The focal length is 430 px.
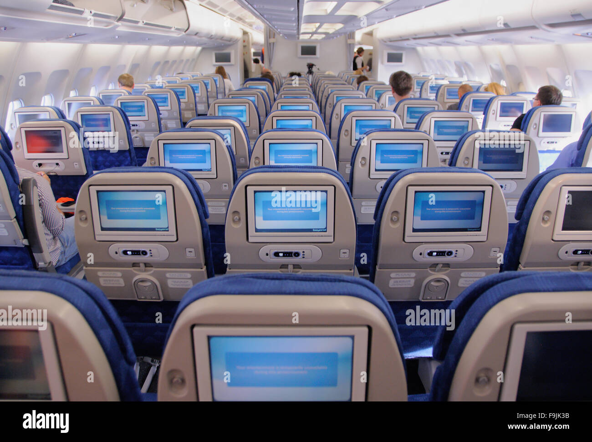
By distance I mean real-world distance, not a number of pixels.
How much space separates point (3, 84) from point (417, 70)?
57.8 ft

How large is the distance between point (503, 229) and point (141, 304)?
6.31ft

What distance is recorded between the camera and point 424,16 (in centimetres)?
1134

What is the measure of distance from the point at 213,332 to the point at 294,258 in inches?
49.4

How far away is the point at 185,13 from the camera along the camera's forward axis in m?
10.7

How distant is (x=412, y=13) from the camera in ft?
40.7

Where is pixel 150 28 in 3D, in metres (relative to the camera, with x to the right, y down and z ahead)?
(-2.86, -3.78, 8.44)

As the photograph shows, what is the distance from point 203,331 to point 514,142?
125 inches

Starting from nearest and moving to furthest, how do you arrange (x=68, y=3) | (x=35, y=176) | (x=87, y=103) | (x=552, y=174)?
(x=552, y=174), (x=35, y=176), (x=68, y=3), (x=87, y=103)

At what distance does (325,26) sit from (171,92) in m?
7.41

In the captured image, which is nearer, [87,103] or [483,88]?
[87,103]

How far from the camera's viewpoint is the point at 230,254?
2109mm

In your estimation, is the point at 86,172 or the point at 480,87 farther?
the point at 480,87

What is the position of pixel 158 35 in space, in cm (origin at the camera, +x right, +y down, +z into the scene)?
(-318, -428, 993)

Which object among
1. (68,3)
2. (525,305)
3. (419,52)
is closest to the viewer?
(525,305)

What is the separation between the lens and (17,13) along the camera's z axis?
441 cm

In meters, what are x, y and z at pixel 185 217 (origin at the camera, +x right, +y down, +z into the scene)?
(-0.53, -0.02, 2.06)

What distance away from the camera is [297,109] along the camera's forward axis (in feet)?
18.8

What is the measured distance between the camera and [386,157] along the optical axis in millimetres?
3568

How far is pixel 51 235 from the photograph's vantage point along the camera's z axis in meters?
3.09

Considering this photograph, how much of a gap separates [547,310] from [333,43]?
23088 mm

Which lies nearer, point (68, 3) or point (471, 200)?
point (471, 200)

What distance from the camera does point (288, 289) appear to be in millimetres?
894
